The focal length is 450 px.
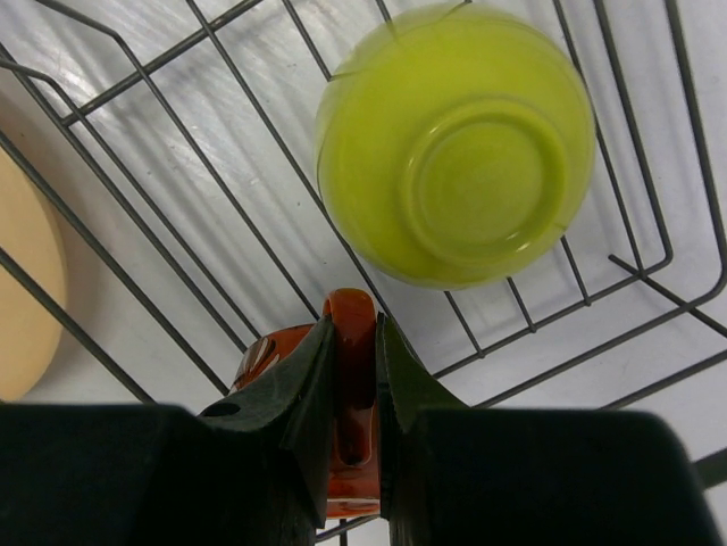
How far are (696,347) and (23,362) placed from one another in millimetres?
382

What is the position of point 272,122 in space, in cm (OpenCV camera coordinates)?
(-4.5, -6.7, 20.1)

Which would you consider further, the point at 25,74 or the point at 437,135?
the point at 25,74

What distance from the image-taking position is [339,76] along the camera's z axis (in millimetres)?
164

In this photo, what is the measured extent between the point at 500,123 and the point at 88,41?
0.172 meters

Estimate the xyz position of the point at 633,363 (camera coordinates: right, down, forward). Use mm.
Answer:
(164, 58, 277)

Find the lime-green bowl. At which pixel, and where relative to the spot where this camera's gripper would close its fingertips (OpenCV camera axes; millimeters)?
(456,159), offset (30, -51, -17)

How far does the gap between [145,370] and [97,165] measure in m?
0.121

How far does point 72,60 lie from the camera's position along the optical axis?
185 mm

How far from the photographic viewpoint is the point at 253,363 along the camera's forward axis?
166 millimetres

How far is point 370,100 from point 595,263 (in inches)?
6.71

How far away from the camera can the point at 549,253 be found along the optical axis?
0.784ft

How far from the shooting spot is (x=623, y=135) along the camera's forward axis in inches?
8.52

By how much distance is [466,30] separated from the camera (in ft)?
0.437

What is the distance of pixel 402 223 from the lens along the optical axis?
0.473 feet

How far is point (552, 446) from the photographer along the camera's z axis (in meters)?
0.032

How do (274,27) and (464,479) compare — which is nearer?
(464,479)

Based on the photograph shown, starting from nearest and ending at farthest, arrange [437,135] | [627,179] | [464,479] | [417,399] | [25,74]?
[464,479] < [417,399] < [437,135] < [25,74] < [627,179]
